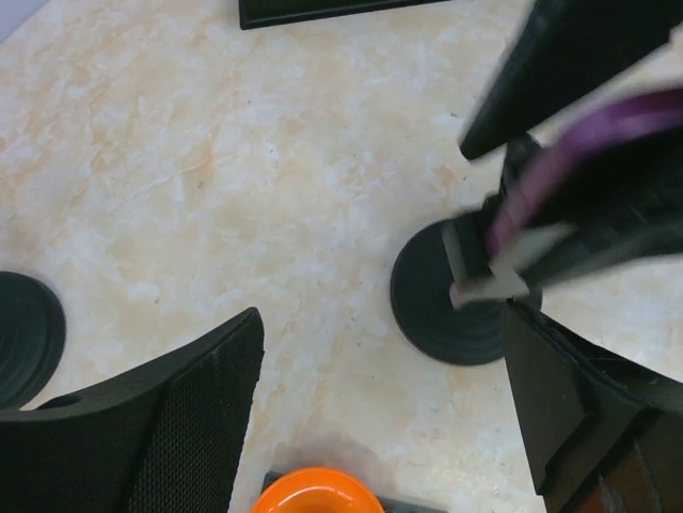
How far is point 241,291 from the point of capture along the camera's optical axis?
0.369m

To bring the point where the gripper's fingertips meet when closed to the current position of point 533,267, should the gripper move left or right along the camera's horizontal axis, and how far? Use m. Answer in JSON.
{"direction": "right", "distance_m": 0.033}

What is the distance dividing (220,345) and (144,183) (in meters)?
0.339

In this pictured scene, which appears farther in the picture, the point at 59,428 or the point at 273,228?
the point at 273,228

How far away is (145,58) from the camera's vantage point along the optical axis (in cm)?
44.8

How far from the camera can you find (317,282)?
0.363m

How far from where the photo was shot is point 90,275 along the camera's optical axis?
39.0 cm

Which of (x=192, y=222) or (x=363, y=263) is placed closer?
(x=363, y=263)

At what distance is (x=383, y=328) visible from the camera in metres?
0.345

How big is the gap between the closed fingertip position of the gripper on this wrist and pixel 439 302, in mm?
194

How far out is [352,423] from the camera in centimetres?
32.9

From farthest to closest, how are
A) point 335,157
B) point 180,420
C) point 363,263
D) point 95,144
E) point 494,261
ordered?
point 95,144, point 335,157, point 363,263, point 494,261, point 180,420

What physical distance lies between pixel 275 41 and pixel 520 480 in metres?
0.419

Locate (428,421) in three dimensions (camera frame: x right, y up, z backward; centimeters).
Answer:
(6.2, -11.7, -32.2)

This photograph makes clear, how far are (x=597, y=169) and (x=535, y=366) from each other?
0.057 metres

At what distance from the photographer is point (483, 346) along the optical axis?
0.324m

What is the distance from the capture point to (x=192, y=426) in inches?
3.70

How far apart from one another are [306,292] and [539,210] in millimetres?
280

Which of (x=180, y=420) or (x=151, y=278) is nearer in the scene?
(x=180, y=420)

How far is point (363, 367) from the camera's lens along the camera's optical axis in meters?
0.339

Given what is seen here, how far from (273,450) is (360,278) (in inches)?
5.44

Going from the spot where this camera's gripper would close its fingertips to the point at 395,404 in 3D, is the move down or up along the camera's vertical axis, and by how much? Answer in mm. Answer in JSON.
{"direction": "down", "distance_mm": 87}

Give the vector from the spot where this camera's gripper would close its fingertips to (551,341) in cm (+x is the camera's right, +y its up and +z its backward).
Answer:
(3.5, -0.1, 4.2)

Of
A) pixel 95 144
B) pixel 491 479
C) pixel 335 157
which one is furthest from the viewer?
pixel 95 144

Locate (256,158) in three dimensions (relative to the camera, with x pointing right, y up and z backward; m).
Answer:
(-0.071, 0.083, -0.401)

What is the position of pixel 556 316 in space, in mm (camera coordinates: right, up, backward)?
(160, -45, -329)

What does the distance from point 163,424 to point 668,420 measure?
0.080 metres
